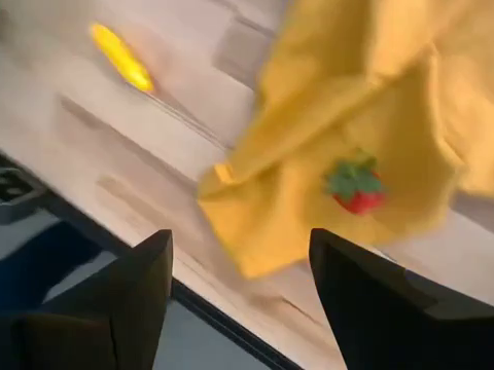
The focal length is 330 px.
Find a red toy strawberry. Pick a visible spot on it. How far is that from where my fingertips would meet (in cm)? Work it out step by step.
Where the fingertips would meet: at (245, 242), depth ~ 10.9 cm
Red toy strawberry: at (355, 184), depth ~ 21.6 cm
Ahead = object depth - fingertip depth = 21.6 - 10.9 = 10.7 cm
Right of the fingertips ~ 8.2 cm
Down from the fingertips ~ -1.9 cm
Total distance = sqrt(ahead**2 + right**2 + down**2) = sqrt(10.7**2 + 8.2**2 + (-1.9)**2) = 13.6 cm
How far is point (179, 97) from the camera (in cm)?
26.5
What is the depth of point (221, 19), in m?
0.238
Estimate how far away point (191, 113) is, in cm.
26.5
